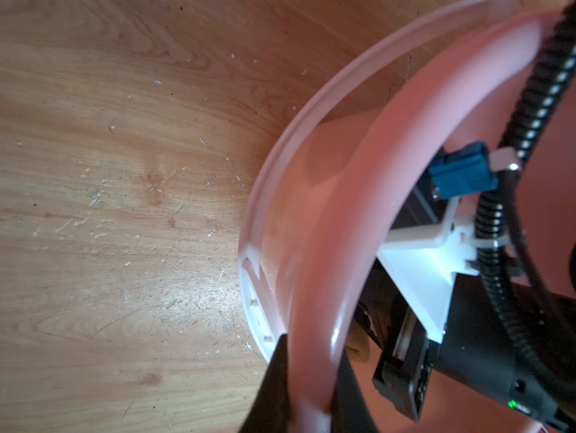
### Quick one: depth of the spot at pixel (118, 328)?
223mm

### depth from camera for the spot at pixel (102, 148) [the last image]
190mm

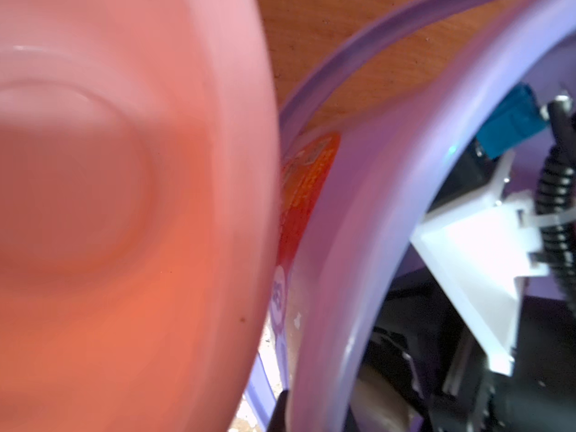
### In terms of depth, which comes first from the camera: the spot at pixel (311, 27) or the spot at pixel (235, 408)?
the spot at pixel (235, 408)

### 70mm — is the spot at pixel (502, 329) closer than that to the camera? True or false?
false

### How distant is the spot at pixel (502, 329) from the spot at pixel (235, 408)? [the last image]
94mm

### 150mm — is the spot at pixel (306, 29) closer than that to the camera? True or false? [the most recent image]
false

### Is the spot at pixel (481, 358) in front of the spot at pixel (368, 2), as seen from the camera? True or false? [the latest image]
true

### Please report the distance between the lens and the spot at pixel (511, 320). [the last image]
105mm

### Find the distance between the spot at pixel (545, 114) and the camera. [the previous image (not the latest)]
57mm

